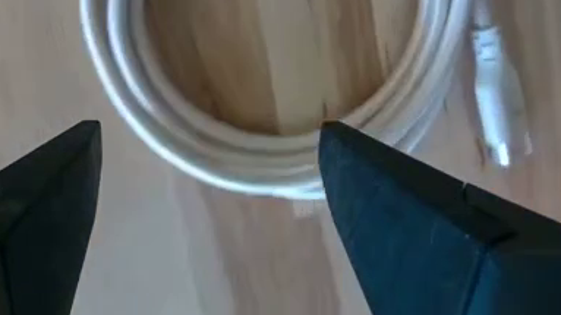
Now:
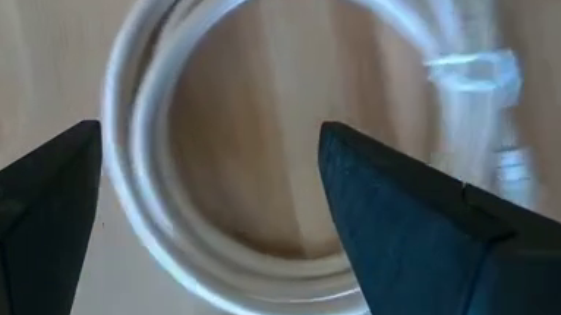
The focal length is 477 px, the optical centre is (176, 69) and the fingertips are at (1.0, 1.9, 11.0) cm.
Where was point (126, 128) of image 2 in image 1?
[102, 5]
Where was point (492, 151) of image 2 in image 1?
[467, 31]
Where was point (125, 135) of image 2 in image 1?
[102, 12]
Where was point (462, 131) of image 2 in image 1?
[439, 12]
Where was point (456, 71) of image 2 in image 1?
out of view
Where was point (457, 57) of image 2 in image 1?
out of view
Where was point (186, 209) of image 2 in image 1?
[163, 88]
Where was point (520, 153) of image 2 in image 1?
[494, 32]
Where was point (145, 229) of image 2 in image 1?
[121, 101]
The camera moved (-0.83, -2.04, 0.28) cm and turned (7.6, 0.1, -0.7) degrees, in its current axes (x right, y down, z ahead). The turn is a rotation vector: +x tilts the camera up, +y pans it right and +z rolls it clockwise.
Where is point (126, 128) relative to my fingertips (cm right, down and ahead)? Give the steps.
In image 1: (102, 5)
Lens distortion: small
Without the rotation = (102, 5) rotated by (-7.6, -0.1, 0.7) degrees = (102, 68)
Disparity in y = 68 − 128 = -60 px
Pixels from centre = 68 − 69 = -1 px
Depth = (focal length × move down − pixels from centre × move ahead) / disparity = (477 × (-2.04) − (-1) × 0.28) / (-60) = (-973.08 − (-0.28)) / (-60) = -972.8 / (-60) = 16.2 cm
Right of the camera = (x − centre x) × depth / focal length = (126 − 176) × 16.2 / 477 = -1.7 cm
Down from the camera = (y − centre y) × depth / focal length = (128 − 69) × 16.2 / 477 = 2.0 cm
From the fingertips = (right, down, depth) − fingertips = (-1.7, 2.0, 16.2) − (1.0, 1.9, 11.0) = (-2.7, 0.1, 5.2) cm
Is that point where the fingertips would close? no
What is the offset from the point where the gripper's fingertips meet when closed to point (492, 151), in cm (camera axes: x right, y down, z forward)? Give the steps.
In image 1: (467, 31)
Lens distortion: small
Without the rotation = (467, 31) rotated by (-7.6, -0.1, 0.7) degrees = (466, 98)
Disparity in y = 98 − 151 = -53 px
Pixels from centre = 98 − 69 = 29 px
Depth = (focal length × move down − pixels from centre × move ahead) / disparity = (477 × (-2.04) − 29 × 0.28) / (-53) = (-973.08 − 8.12) / (-53) = -981.2 / (-53) = 18.5 cm
Right of the camera = (x − centre x) × depth / focal length = (492 − 176) × 18.5 / 477 = 12.3 cm
Down from the camera = (y − centre y) × depth / focal length = (151 − 69) × 18.5 / 477 = 3.2 cm
From the fingertips = (right, down, depth) − fingertips = (12.3, 3.2, 18.5) − (1.0, 1.9, 11.0) = (11.3, 1.3, 7.5) cm
Is that point where the fingertips would close? no
